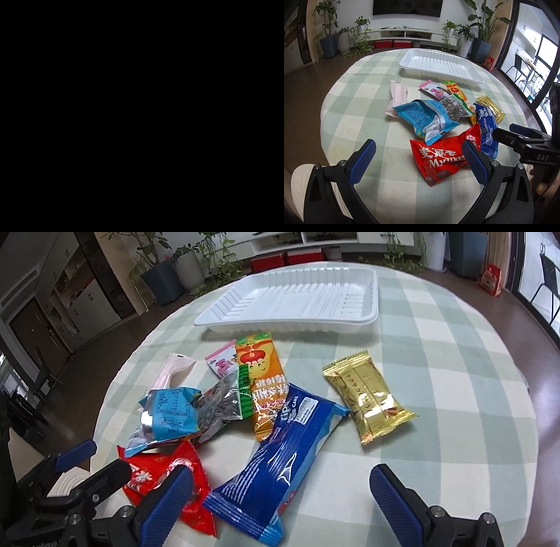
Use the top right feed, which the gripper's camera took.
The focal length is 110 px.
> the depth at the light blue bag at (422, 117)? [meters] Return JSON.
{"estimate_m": 0.181}
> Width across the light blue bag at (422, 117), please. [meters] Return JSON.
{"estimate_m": 0.081}
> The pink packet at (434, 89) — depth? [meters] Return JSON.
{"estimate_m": 0.273}
